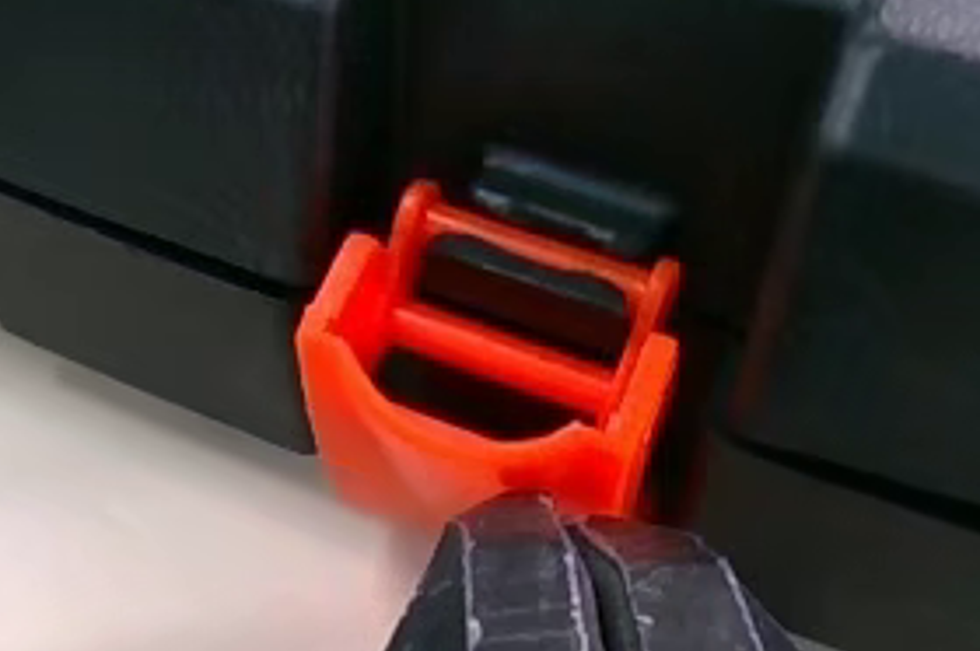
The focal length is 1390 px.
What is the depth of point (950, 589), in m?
0.11
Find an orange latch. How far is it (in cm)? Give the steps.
Pixel: (498, 358)
Edges: (302, 316), (659, 429)
Size in pixels = √((659 - 302)² + (429 - 316)²) = 374 px
Real size ≈ 2.6 cm
Distance from the camera = focal length · real size / size in pixels = 1390 · 2.6 / 374 = 9.7 cm
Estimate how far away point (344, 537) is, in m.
0.13
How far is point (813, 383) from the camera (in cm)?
10.1
